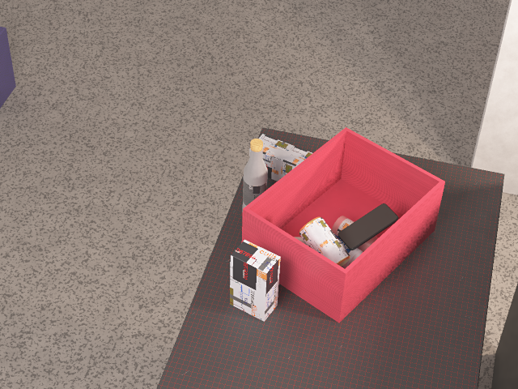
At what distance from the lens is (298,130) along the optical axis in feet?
13.153

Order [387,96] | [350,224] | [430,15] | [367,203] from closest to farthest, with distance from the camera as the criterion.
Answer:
[350,224] < [367,203] < [387,96] < [430,15]

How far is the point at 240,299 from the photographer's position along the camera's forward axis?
7.650 ft

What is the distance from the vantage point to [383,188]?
2.594m

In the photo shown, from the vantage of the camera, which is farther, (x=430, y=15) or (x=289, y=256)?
(x=430, y=15)

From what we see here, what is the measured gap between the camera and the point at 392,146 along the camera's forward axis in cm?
395.9

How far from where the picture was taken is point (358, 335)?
2.314 meters

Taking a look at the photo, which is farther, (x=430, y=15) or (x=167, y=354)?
(x=430, y=15)

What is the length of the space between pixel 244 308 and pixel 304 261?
0.182m

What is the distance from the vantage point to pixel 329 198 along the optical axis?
2632 millimetres

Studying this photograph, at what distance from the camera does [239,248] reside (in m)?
2.267

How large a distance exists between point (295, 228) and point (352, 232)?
0.564 feet

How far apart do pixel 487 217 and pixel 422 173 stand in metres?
0.257

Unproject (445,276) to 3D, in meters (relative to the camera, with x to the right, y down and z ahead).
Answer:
(0.452, 0.199, 2.451)

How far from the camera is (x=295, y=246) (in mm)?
2293

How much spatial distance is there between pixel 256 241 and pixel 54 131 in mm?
1793

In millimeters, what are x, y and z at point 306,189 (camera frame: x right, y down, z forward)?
(119, -13, 2551)
